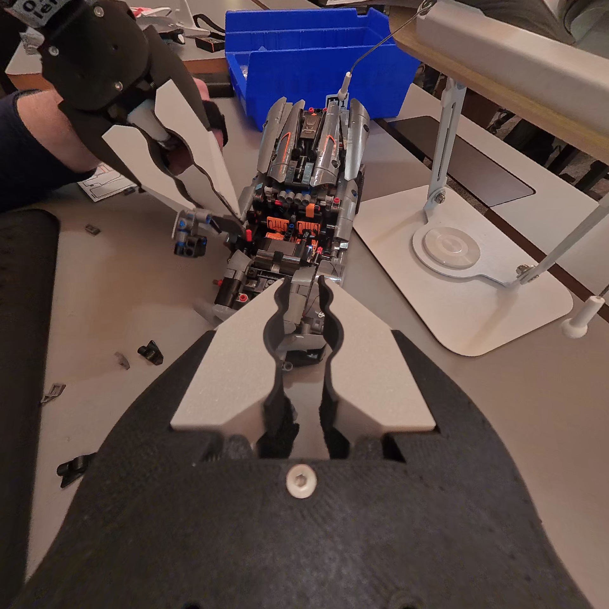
1. Report the depth value at the bright blue bin located at (316, 62). Measure in centimeters. Format: JSON
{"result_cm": 36.6}
2. If I drew a straight line from the lego car located at (306, 197) to the bright blue bin located at (316, 62), how long would it be (centimeters)? Format: JSON
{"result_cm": 27.3}
3. Is the gap between the camera and the lego car located at (306, 197) smaller than 20 cm? Format: JSON
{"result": false}
